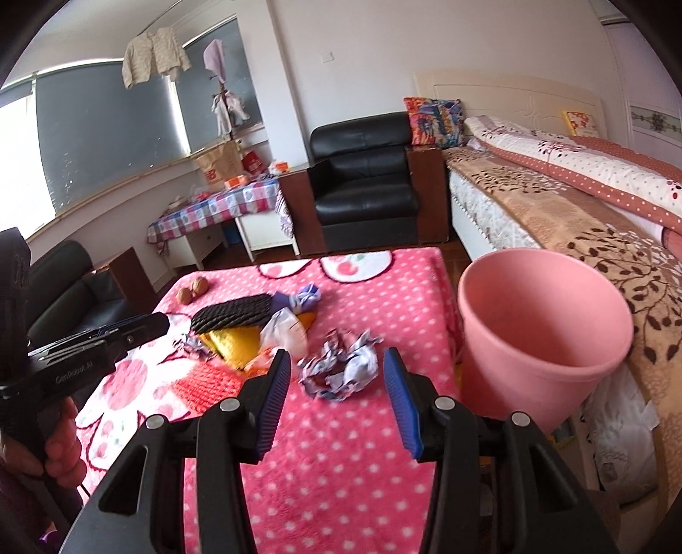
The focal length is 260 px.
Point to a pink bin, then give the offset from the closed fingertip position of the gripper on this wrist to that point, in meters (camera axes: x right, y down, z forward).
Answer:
(541, 341), offset (0.320, 0.044, 0.192)

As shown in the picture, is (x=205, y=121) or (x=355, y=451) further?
(x=205, y=121)

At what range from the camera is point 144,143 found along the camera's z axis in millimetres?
1540

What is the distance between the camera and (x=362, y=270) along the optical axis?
388 millimetres

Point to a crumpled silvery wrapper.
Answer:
(341,366)

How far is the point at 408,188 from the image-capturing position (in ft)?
4.206

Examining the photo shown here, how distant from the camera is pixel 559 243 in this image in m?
0.344

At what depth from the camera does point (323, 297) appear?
1.195 ft

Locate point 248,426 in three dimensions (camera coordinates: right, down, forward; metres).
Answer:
(-0.027, 0.041, 0.069)

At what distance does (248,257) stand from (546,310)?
1888mm

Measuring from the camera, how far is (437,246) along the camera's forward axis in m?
1.380

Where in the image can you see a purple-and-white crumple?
[304, 298]

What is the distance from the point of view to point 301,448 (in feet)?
0.615

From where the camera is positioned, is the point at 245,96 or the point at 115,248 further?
the point at 245,96

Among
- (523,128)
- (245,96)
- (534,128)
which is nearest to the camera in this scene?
(523,128)

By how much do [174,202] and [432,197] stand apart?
6.947 ft

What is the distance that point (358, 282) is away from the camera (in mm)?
372

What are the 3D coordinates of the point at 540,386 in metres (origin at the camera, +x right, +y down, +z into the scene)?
(0.170, 0.081, 0.162)

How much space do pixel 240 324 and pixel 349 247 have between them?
129.0 cm

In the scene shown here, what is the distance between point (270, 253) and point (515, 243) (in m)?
1.586

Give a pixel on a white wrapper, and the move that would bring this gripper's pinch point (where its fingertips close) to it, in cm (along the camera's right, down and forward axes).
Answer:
(284,330), offset (-5.5, 0.4, 12.6)
